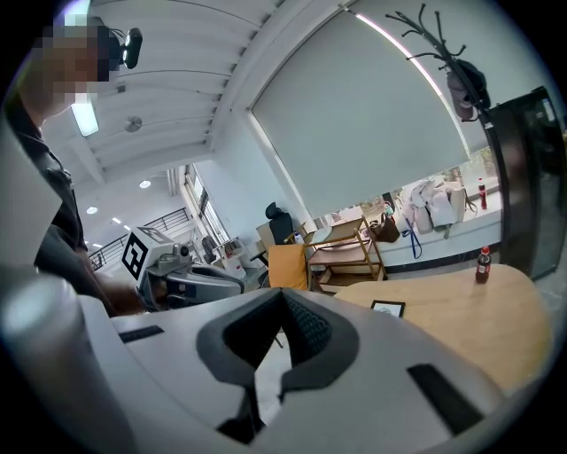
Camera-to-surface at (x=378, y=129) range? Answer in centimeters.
Approx. 84 cm.
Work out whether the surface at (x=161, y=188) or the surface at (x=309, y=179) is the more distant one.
The surface at (x=161, y=188).
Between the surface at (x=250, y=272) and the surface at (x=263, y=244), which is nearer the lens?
The surface at (x=263, y=244).
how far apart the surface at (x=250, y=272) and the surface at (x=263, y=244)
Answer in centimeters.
Approx. 86 cm.
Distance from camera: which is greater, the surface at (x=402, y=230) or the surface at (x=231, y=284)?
The surface at (x=402, y=230).
